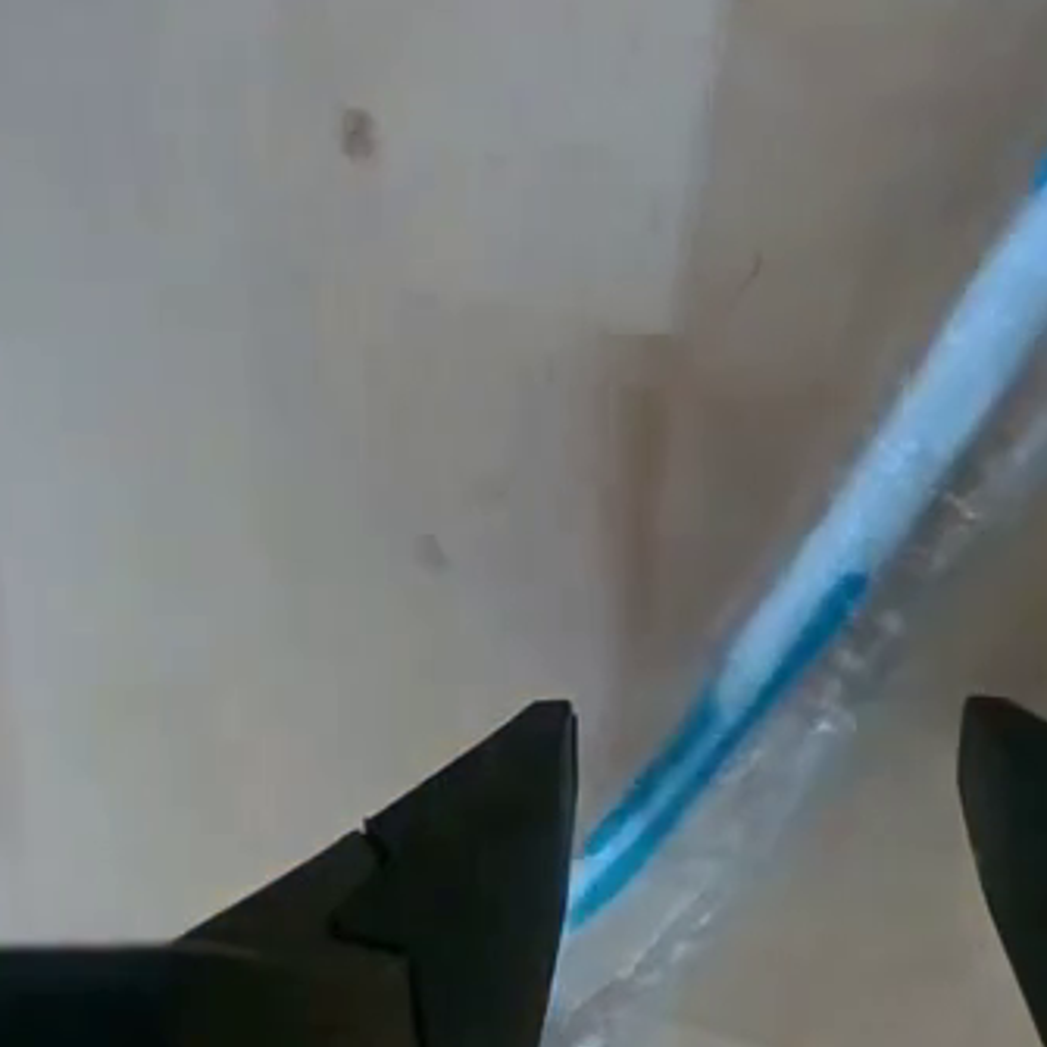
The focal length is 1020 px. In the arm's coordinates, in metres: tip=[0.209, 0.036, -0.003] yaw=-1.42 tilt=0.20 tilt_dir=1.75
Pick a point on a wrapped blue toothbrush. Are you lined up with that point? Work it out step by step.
Wrapped blue toothbrush: at (914, 482)
Where the gripper would land: (768, 702)
Offset right in the image: about 0.014 m
Offset up in the image: about 0.027 m
Image right, in the arm's axes = (cos(yaw), sin(yaw)) = (cos(-1.42), sin(-1.42)) = (0.150, -0.989)
Image up, in the arm's axes = (-sin(yaw), cos(yaw)) = (0.989, 0.150)
Move = offset right * image right + offset up * image up = 0.014 * (0.150, -0.989) + 0.027 * (0.989, 0.150) = (0.029, -0.010) m
New position = tip + move = (0.209, 0.036) + (0.029, -0.010) = (0.238, 0.026) m
Distance to move = sqrt(0.029^2 + (-0.010)^2) = 0.031 m
Lined up (within 0.02 m)? 0.031 >= 0.02, so no
